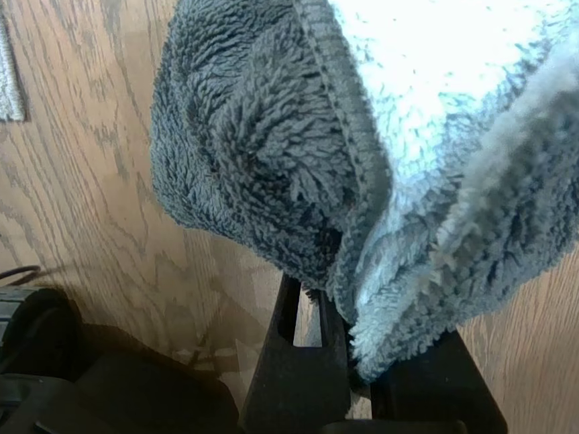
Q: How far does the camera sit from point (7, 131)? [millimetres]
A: Roughly 468 millimetres from the viewpoint.
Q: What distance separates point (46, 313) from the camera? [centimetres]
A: Somewhere near 48.8 centimetres.
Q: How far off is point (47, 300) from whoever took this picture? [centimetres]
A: I'd estimate 49.5 centimetres.
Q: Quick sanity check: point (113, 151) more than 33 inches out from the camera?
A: no
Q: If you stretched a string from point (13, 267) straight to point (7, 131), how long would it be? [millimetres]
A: Just about 168 millimetres.
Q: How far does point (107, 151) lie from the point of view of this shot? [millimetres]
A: Approximately 471 millimetres.
